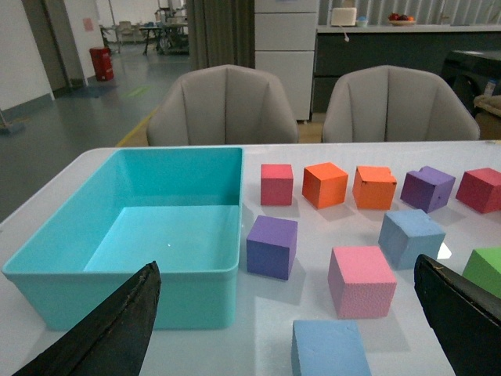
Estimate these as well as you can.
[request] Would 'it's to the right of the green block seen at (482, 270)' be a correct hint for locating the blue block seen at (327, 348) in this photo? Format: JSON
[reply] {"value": "no"}
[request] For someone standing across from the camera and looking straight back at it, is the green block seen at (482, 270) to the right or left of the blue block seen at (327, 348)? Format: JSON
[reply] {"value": "left"}
